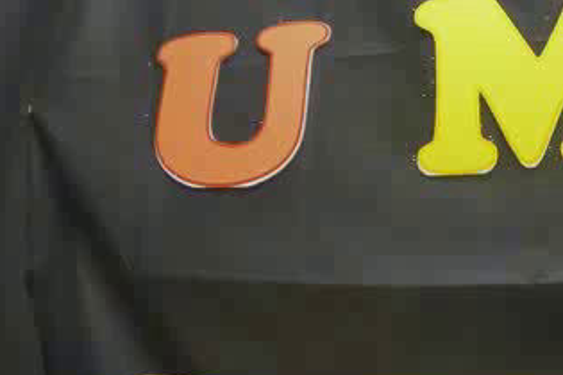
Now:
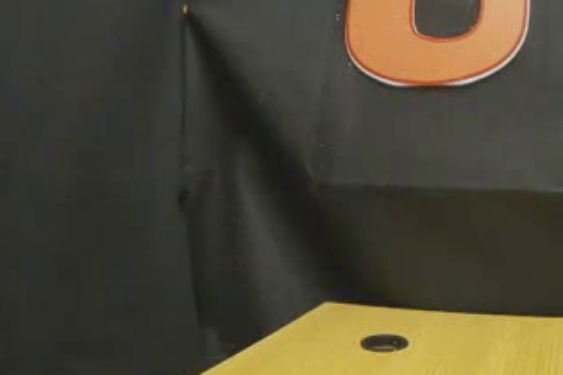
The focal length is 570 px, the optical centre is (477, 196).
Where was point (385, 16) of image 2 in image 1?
[187, 122]
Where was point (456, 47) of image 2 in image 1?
[243, 151]
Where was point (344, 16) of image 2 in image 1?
[154, 121]
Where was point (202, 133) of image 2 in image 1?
[45, 222]
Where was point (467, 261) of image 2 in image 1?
[255, 343]
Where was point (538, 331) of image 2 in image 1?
out of view
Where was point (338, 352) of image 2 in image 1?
out of view
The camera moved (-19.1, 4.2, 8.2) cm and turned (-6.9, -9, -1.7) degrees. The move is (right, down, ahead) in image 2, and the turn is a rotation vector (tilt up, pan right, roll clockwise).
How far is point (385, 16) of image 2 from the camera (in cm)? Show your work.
In image 1: (187, 122)
Lens distortion: too large to triangulate
Estimated depth ~ 77.7 cm
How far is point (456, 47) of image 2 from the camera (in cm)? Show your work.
In image 1: (243, 151)
Lens distortion: too large to triangulate
Estimated depth ~ 75.4 cm
